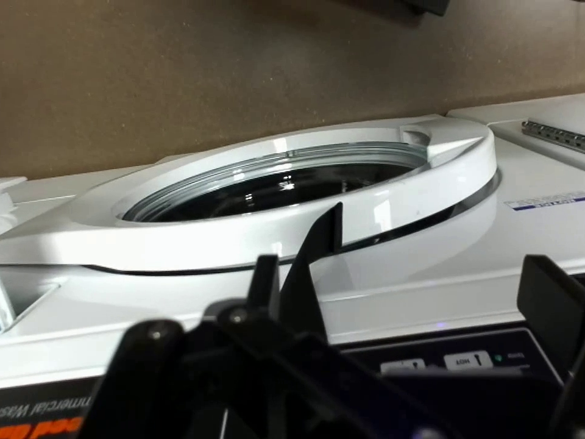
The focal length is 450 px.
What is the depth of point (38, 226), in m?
0.474
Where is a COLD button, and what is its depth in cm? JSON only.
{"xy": [469, 360], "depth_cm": 24.1}
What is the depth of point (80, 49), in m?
1.069
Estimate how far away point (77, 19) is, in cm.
104.5
